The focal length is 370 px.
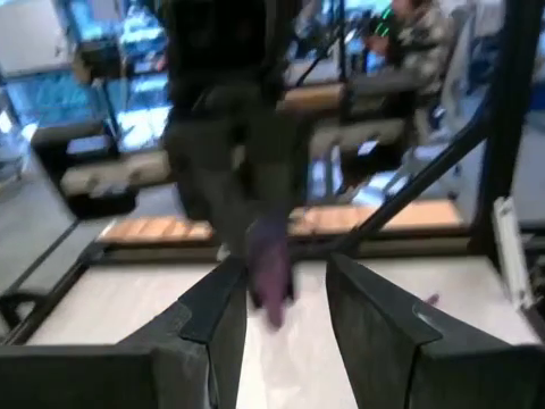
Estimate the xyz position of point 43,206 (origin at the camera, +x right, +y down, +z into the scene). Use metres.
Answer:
(-2.036, 0.015, 3.141)

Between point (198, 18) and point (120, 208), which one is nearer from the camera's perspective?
point (198, 18)

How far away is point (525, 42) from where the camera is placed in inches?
17.62

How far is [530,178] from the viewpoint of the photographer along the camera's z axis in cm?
253.6

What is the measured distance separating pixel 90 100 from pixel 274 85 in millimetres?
4338

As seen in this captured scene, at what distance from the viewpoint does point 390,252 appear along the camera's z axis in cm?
67.0

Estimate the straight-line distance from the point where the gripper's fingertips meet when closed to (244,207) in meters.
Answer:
0.079

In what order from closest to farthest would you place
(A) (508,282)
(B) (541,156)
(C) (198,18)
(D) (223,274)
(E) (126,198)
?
(D) (223,274) → (C) (198,18) → (E) (126,198) → (A) (508,282) → (B) (541,156)

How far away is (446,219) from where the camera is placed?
0.689 meters

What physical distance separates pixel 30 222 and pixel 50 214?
0.162m

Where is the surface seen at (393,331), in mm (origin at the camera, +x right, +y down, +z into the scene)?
(21, 23, 66)

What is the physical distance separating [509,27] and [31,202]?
3.706 m

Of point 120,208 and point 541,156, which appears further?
point 541,156

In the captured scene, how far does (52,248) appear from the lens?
8.026ft

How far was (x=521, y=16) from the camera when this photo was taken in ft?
1.432

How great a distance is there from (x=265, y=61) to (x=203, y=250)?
57.0 centimetres

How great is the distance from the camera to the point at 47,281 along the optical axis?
2.069 meters

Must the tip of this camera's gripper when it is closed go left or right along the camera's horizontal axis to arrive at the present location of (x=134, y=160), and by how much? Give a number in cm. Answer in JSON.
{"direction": "left", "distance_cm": 7.9}

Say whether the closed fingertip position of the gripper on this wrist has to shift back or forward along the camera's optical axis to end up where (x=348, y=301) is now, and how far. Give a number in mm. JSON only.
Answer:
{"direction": "back", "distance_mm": 22}

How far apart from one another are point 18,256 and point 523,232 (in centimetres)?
279.9

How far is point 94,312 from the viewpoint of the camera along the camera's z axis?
0.615 metres

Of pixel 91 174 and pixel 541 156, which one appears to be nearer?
pixel 91 174

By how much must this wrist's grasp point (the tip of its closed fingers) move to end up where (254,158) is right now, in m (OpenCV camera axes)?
(-0.012, -0.042, 0.065)

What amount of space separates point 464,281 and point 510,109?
0.272 m

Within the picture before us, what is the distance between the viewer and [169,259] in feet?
2.349

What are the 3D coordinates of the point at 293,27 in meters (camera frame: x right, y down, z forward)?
(0.010, -0.090, 0.188)

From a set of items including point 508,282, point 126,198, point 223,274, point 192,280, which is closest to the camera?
point 223,274
